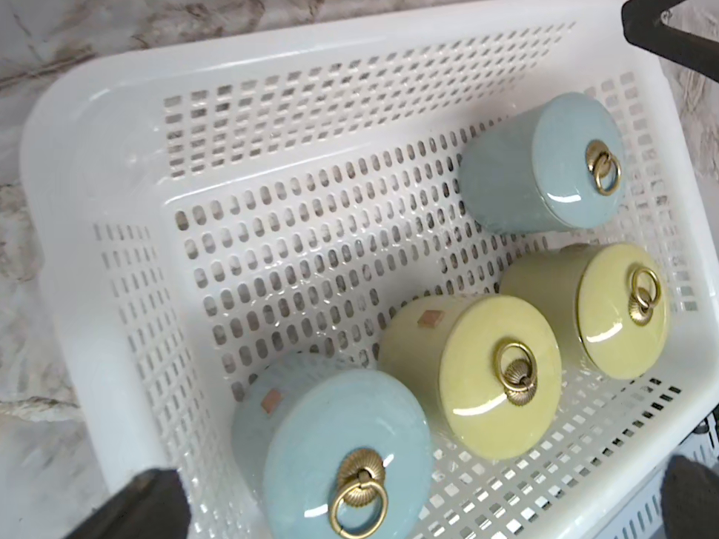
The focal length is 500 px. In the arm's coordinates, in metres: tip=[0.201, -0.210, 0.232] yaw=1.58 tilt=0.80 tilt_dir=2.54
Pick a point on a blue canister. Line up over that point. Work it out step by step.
Blue canister: pixel (331, 441)
Going straight down, the gripper lands at: (230, 363)
Offset right in the image: about 0.027 m
Offset up in the image: about -0.022 m
Image right, in the arm's axes = (cos(yaw), sin(yaw)) = (cos(1.58), sin(1.58)) = (-0.009, 1.000)
Image up, in the arm's axes = (-sin(yaw), cos(yaw)) = (-1.000, -0.009)
Move = offset right * image right + offset up * image up = 0.027 * (-0.009, 1.000) + (-0.022) * (-1.000, -0.009) = (0.022, 0.027) m
Target = tip + move = (0.201, -0.210) + (0.022, 0.027) = (0.223, -0.183) m
Length of the move = sqrt(0.022^2 + 0.027^2) = 0.035 m
Lined up to begin with (within 0.02 m)? 0.035 >= 0.02, so no
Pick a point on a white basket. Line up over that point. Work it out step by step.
White basket: pixel (242, 173)
Going straight down, the gripper lands at: (230, 363)
Offset right in the image: about 0.000 m
Offset up in the image: about 0.100 m
Image right, in the arm's axes = (cos(yaw), sin(yaw)) = (cos(1.58), sin(1.58)) = (-0.009, 1.000)
Image up, in the arm's axes = (-sin(yaw), cos(yaw)) = (-1.000, -0.009)
Move = offset right * image right + offset up * image up = 0.000 * (-0.009, 1.000) + 0.100 * (-1.000, -0.009) = (-0.100, -0.001) m
Target = tip + move = (0.201, -0.210) + (-0.100, -0.001) = (0.101, -0.211) m
Length of the move = sqrt((-0.100)^2 + (-0.001)^2) = 0.100 m
Lined up to begin with (within 0.02 m)? 0.100 >= 0.02, so no
